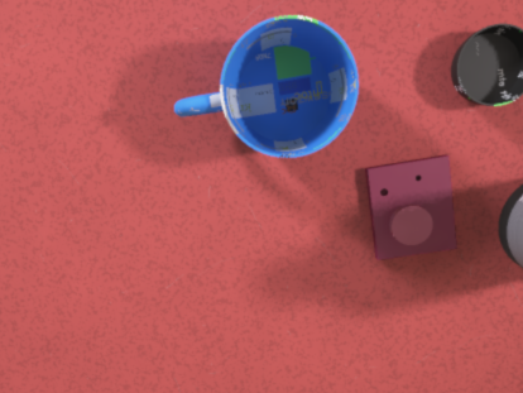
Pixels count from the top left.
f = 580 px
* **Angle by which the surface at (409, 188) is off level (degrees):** 0
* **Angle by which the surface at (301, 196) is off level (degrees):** 0
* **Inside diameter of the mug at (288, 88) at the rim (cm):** 7.3
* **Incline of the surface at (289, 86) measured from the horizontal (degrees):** 0
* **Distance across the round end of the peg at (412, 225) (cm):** 2.7
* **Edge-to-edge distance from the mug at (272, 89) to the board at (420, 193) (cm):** 4.2
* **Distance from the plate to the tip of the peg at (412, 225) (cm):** 0.8
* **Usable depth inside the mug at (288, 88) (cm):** 6.9
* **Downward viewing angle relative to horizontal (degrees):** 83
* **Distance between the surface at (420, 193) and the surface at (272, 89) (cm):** 12.2
